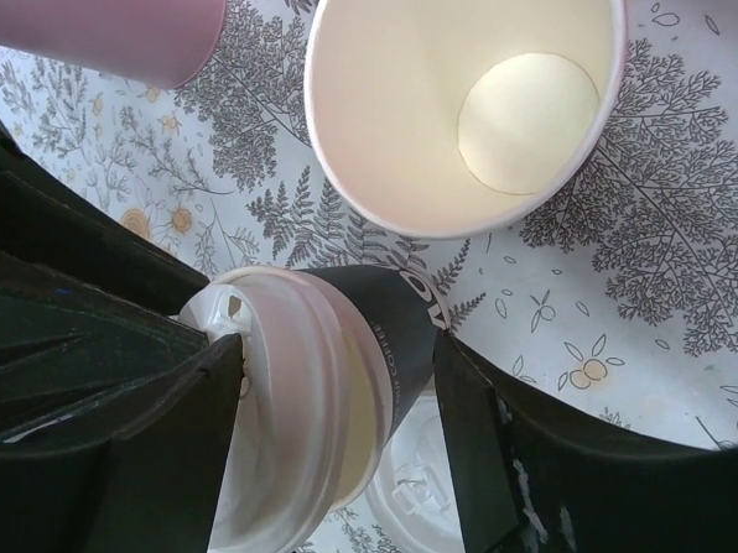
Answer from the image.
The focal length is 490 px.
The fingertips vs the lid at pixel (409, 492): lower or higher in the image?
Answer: higher
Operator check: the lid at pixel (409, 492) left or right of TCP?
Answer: right
